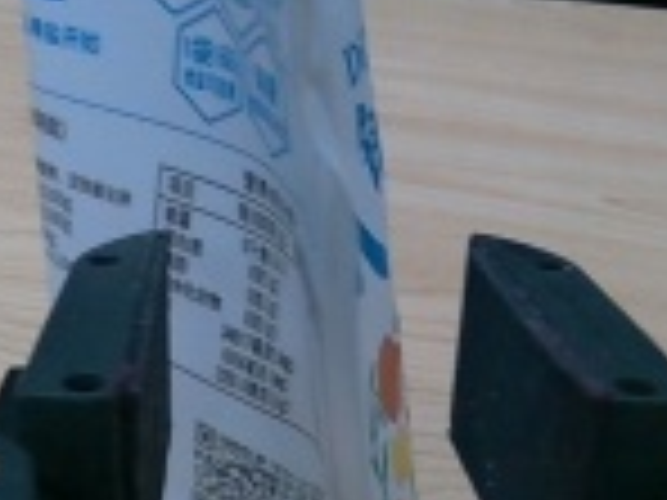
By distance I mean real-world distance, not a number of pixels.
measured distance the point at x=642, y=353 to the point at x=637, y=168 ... 0.280 meters
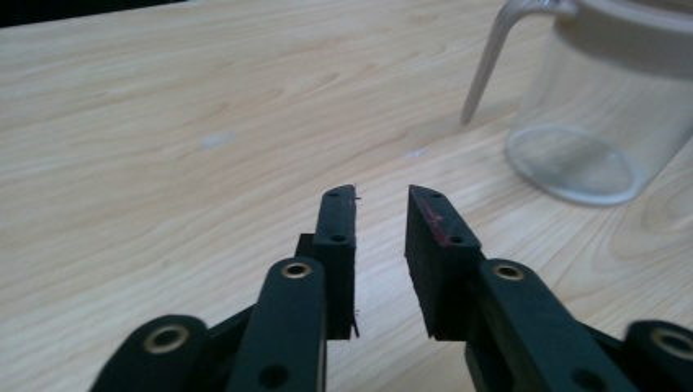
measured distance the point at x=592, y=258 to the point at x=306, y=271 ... 0.160 meters
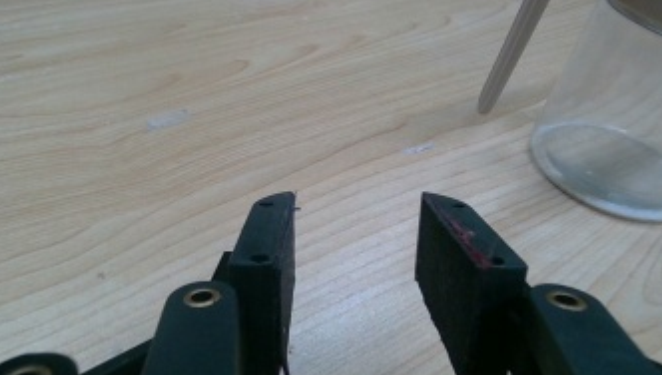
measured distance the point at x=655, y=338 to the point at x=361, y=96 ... 0.169 meters
